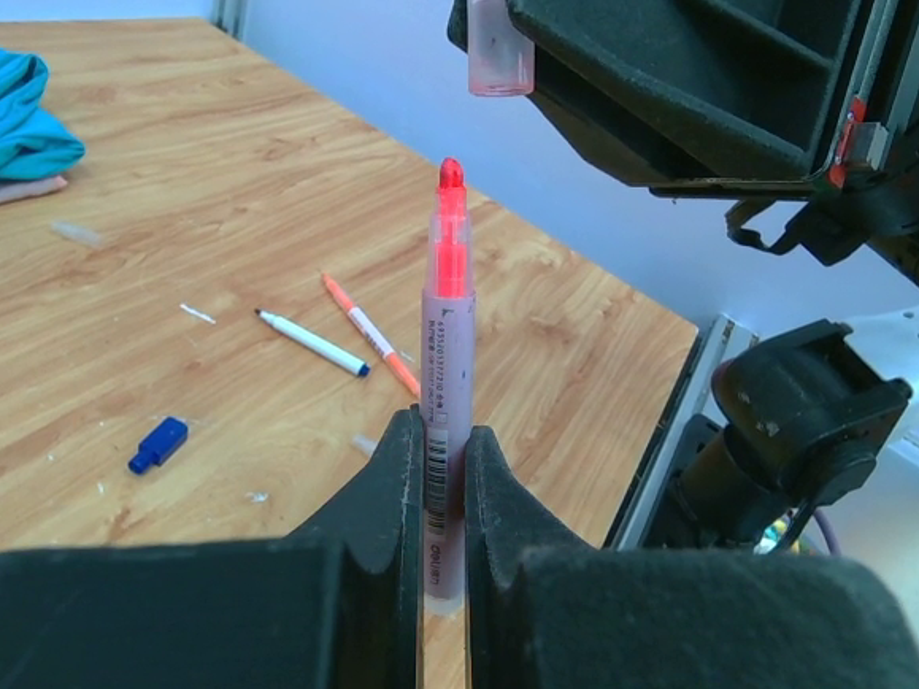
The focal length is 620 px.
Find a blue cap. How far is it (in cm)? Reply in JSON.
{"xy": [167, 435], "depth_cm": 31.7}
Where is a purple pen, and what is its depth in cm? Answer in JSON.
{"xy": [449, 297], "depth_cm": 11.9}
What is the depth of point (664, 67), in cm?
12.3
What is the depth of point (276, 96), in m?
0.680
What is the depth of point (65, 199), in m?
0.436
